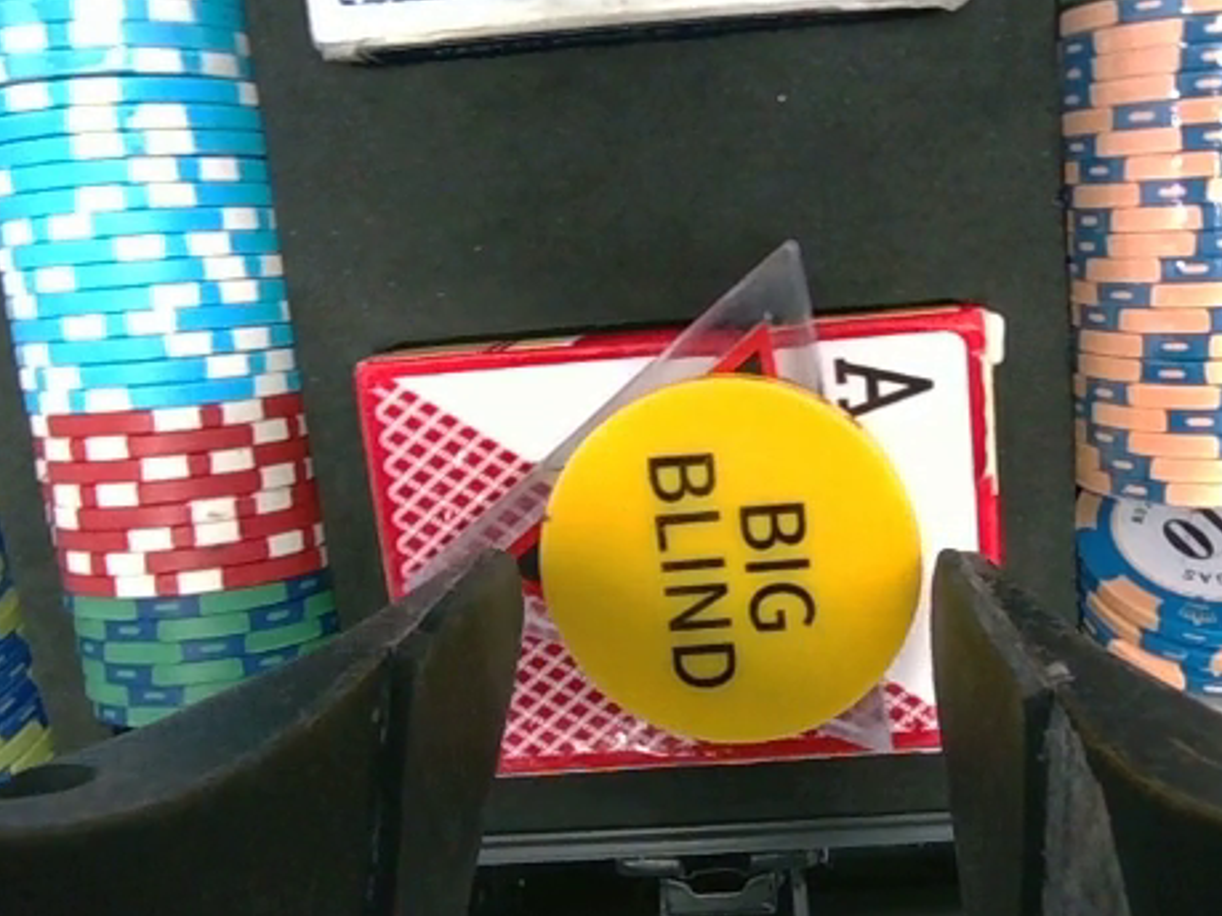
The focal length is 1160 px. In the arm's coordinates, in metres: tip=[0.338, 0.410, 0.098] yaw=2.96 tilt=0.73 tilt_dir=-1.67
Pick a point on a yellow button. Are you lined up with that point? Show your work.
Yellow button: pixel (725, 525)
Spot straight below the gripper: (719, 572)
Offset right in the picture ~ 0.001 m
Offset up in the picture ~ 0.006 m
Picture right, in the arm's axes = (cos(yaw), sin(yaw)) = (cos(2.96), sin(2.96)) = (-0.984, 0.181)
Picture up, in the arm's axes = (-sin(yaw), cos(yaw)) = (-0.181, -0.984)
Move = offset right * picture right + offset up * picture up = 0.001 * (-0.984, 0.181) + 0.006 * (-0.181, -0.984) = (-0.002, -0.006) m
Target = tip + move = (0.338, 0.410) + (-0.002, -0.006) = (0.336, 0.404) m
Distance to move = sqrt((-0.002)**2 + (-0.006)**2) = 0.006 m
Lined up (within 0.02 m)? 0.006 < 0.02, so yes
